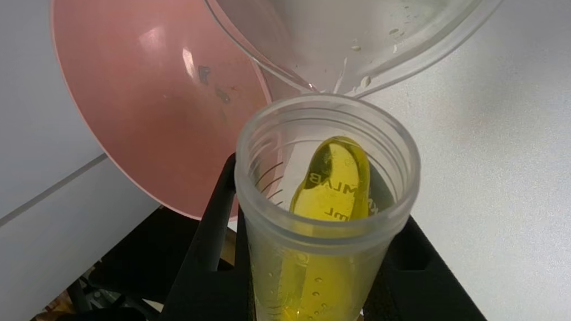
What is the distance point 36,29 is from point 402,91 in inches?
9.85

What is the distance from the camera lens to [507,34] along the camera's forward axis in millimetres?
165

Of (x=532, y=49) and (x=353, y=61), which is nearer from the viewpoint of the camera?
(x=532, y=49)

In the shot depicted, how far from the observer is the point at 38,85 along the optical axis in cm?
26.8

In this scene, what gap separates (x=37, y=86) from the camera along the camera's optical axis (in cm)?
26.8

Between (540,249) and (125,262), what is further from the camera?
(125,262)

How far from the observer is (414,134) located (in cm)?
21.2

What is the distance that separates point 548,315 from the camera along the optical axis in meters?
0.232

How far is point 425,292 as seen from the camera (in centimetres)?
7.3

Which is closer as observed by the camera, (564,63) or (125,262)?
(564,63)

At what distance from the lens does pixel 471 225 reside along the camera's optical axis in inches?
8.90

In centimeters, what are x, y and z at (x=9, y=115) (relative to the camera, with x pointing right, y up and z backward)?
(-20.6, 3.4, -25.8)

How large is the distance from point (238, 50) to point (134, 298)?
2.661ft

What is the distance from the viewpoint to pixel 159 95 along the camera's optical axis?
24.8cm

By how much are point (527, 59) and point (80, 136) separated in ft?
1.144

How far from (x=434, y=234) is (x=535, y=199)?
0.210ft

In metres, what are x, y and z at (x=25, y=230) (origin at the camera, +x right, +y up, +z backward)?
(-0.254, -0.068, -0.335)

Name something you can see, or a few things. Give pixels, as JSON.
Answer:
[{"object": "clear beaker", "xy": [362, 24]}]
